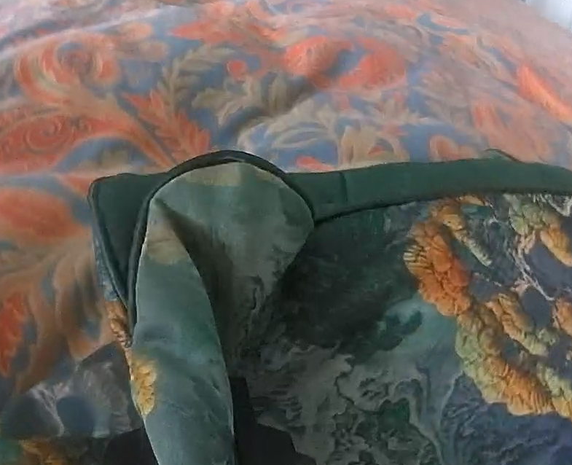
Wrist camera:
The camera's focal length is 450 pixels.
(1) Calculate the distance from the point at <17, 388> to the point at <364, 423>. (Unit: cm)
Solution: 9.3 centimetres
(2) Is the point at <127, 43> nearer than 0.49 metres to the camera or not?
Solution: yep
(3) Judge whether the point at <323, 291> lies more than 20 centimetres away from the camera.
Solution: nope
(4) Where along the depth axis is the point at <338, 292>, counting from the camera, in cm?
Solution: 11.6 centimetres
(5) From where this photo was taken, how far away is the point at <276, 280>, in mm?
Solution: 110 millimetres
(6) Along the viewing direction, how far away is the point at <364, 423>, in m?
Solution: 0.099 metres
